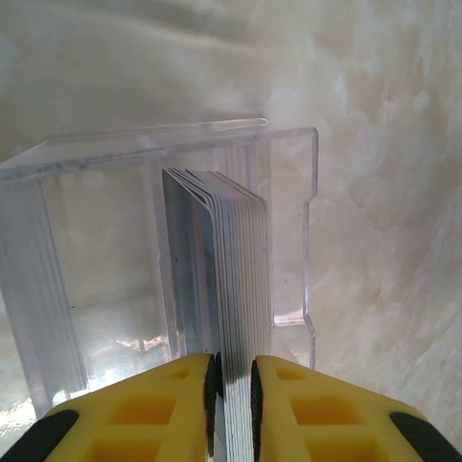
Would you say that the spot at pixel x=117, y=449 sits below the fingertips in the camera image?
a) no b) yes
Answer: b
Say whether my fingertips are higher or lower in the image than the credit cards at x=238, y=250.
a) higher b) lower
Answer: b
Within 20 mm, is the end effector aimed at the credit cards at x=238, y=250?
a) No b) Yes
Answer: a
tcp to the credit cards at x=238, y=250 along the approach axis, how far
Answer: 0.2 in
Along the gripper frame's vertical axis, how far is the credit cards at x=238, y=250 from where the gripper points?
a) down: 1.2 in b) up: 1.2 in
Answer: b
